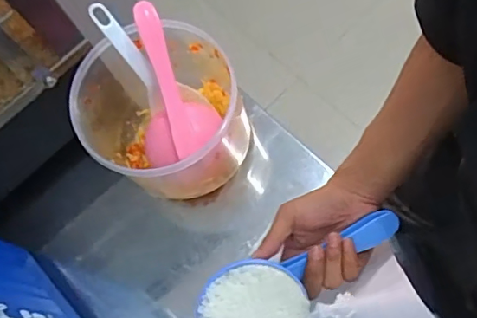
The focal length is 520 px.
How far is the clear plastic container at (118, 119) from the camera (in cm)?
58.0
